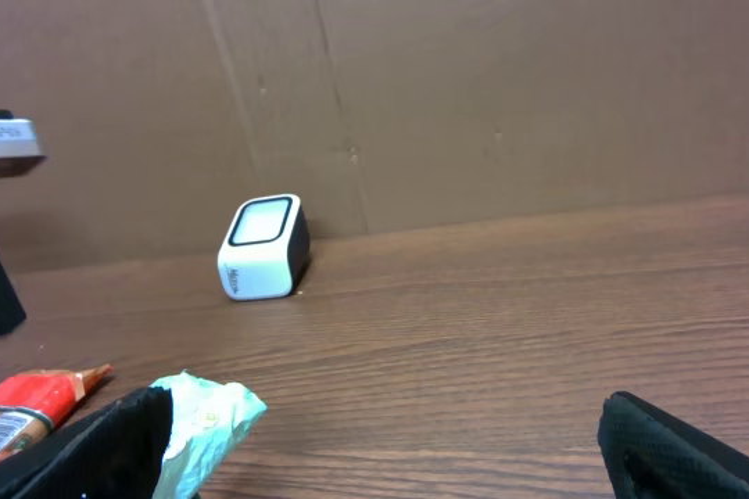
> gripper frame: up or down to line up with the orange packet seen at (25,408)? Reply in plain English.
It's down.
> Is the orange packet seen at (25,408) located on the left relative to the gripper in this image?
Yes
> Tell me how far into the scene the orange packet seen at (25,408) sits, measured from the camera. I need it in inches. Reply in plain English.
That's 15.0 inches.
